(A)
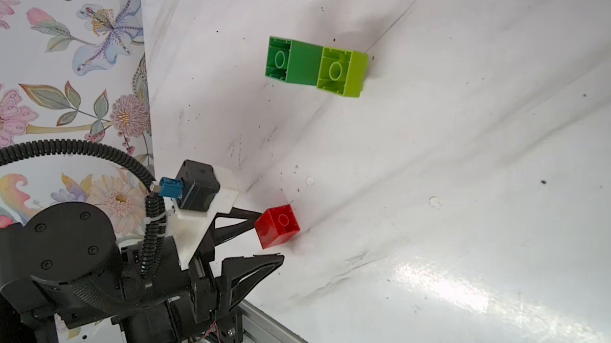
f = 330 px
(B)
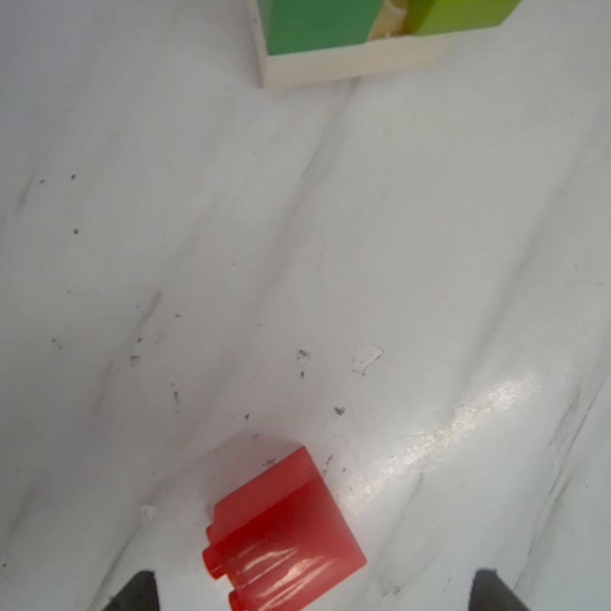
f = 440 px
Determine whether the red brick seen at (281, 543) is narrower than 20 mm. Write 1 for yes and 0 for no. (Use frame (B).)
0
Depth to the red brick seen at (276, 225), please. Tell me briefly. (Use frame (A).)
Approximately 370 mm.
